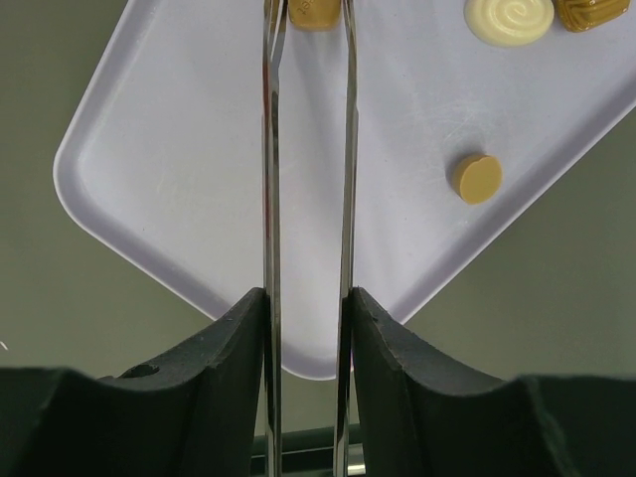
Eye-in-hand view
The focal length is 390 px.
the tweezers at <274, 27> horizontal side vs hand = Left.
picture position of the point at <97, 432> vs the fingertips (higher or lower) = Lower.
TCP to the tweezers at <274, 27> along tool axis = 127 mm.
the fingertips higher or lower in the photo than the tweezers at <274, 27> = Lower.
